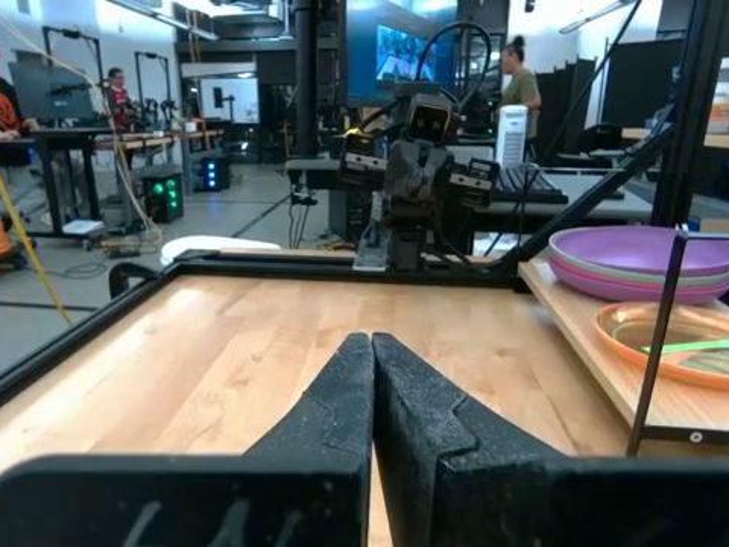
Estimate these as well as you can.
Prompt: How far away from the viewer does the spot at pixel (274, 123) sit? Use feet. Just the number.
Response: 16.3

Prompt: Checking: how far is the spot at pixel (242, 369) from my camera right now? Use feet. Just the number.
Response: 1.6

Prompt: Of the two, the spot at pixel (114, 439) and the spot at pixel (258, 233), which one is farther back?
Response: spot at pixel (258, 233)

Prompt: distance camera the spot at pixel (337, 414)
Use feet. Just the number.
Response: 0.2

